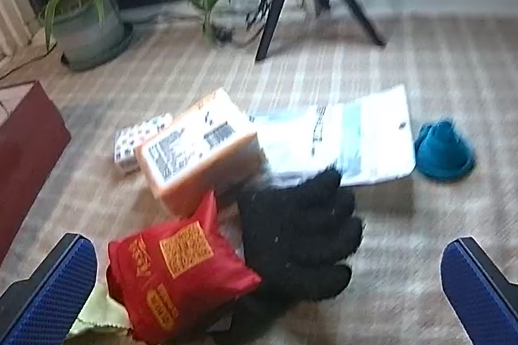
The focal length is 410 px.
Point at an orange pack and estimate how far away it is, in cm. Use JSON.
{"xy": [198, 150], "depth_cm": 36.5}
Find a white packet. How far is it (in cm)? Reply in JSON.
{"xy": [345, 137], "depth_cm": 39.0}
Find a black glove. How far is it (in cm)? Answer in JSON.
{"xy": [304, 243], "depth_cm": 29.3}
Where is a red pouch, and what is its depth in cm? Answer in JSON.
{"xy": [178, 276], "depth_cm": 27.7}
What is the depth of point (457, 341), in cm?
24.1
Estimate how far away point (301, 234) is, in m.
0.30
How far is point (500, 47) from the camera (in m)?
0.49
